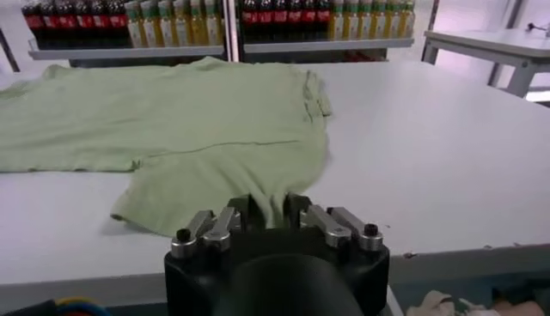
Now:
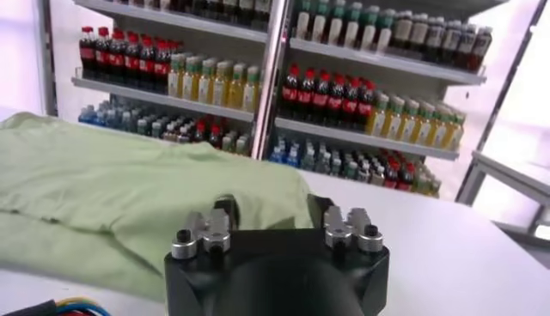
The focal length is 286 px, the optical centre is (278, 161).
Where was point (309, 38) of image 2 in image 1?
out of view
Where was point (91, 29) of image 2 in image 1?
out of view
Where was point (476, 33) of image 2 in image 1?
out of view
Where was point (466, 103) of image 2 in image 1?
out of view
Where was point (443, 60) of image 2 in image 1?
out of view
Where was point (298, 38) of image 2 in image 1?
out of view
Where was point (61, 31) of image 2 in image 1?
out of view
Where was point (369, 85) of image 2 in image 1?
out of view
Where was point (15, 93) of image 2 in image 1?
out of view
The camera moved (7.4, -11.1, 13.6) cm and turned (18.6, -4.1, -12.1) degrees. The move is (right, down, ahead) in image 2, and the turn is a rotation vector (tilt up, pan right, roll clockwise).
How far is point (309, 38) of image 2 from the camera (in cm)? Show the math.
Match in image 1: out of view, so can't triangulate
Estimated depth ≈ 129.0 cm
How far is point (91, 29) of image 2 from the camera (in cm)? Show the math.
Match in image 1: out of view, so can't triangulate
Estimated depth ≈ 133.2 cm
